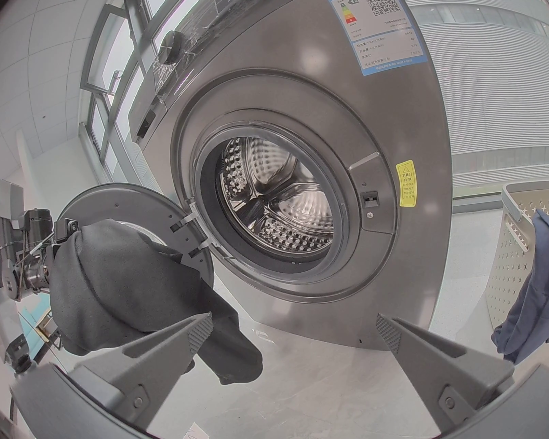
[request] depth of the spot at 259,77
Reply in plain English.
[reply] Looking through the camera, the spot at 259,77 is about 18.2 cm away.
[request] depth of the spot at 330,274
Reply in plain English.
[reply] Looking through the camera, the spot at 330,274 is about 30.1 cm away.
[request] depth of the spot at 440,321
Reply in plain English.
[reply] Looking through the camera, the spot at 440,321 is about 33.4 cm away.
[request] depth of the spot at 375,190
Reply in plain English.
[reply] Looking through the camera, the spot at 375,190 is about 19.0 cm away.
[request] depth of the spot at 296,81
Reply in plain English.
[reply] Looking through the camera, the spot at 296,81 is about 16.6 cm away.
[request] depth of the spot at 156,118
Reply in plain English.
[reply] Looking through the camera, the spot at 156,118 is about 30.2 cm away.
